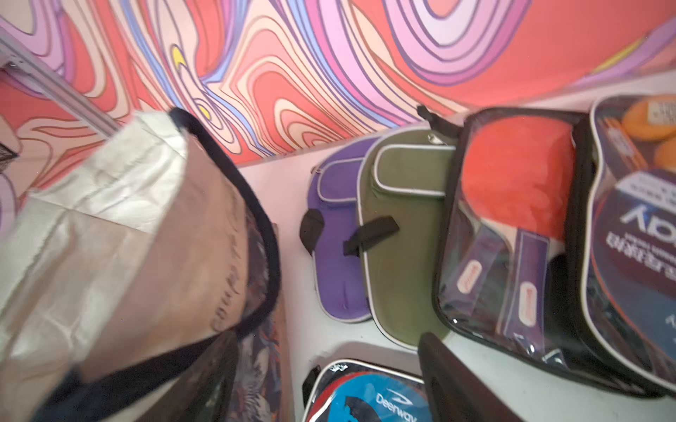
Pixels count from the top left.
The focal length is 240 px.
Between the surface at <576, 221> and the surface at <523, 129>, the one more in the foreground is the surface at <576, 221>.
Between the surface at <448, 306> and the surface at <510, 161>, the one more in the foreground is the surface at <448, 306>.
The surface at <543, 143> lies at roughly 27 cm from the camera.
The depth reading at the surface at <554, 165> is 26 cm.
